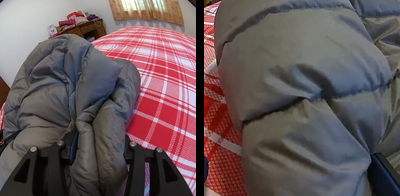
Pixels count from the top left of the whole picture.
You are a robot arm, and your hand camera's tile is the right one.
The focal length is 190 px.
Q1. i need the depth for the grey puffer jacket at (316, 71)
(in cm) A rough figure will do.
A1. Approx. 8 cm.

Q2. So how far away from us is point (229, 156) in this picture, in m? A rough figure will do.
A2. Approx. 0.14 m.

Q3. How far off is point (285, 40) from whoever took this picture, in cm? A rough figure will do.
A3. Approx. 9 cm.

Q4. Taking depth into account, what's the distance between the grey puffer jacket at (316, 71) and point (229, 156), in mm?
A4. Approx. 101 mm.

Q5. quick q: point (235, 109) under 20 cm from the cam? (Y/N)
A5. Y.

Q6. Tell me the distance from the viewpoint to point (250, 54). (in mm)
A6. Approx. 90 mm.

